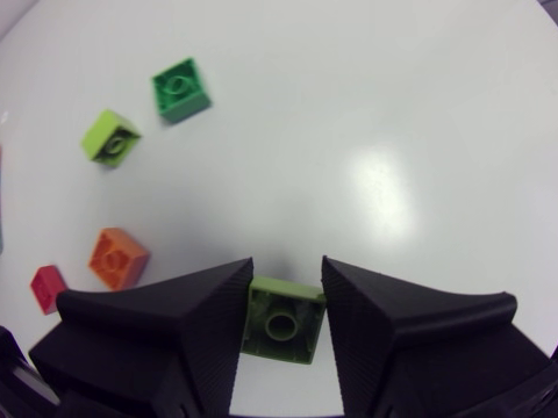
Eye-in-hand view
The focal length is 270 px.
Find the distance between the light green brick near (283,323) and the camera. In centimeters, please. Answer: Looks like 10.9 centimeters.
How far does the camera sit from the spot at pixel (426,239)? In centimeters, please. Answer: Depth: 15.3 centimeters.
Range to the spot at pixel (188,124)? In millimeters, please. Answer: The spot at pixel (188,124) sits about 165 millimeters away.
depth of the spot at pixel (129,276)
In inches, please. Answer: Somewhere near 5.8 inches.
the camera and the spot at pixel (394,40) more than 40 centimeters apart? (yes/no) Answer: no
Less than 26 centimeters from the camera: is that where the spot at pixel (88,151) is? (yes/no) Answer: yes
